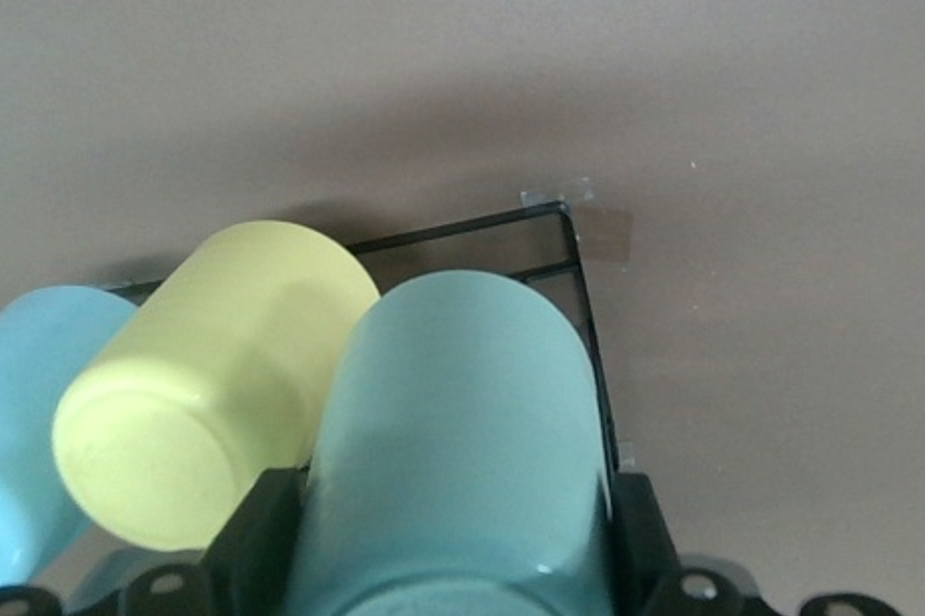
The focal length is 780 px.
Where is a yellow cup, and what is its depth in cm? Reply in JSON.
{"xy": [201, 399], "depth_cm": 19.3}
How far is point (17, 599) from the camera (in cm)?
10.7
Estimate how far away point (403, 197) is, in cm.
33.5
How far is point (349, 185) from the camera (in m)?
0.334
